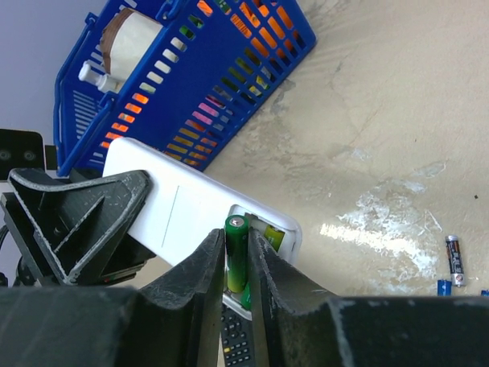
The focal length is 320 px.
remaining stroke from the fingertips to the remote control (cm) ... 4.2
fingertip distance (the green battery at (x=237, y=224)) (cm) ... 1.8
